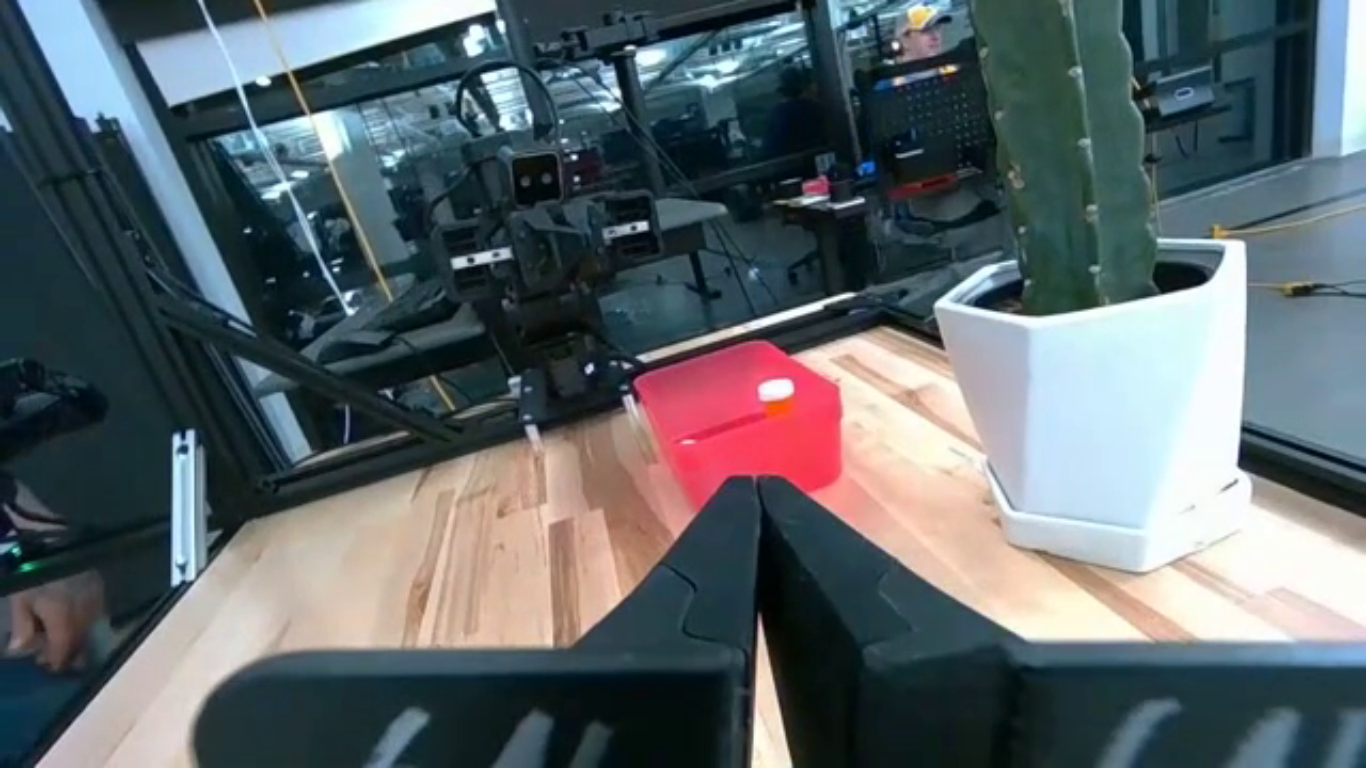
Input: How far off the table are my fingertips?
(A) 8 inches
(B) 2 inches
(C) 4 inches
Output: A
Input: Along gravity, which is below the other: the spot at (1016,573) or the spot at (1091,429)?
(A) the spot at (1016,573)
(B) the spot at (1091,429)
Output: A
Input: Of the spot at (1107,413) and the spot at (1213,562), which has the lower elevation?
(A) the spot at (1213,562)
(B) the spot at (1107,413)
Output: A
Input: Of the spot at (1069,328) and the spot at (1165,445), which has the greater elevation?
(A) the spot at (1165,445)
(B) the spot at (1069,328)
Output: B
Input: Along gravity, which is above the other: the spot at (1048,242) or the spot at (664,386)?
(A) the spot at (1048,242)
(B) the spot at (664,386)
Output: A
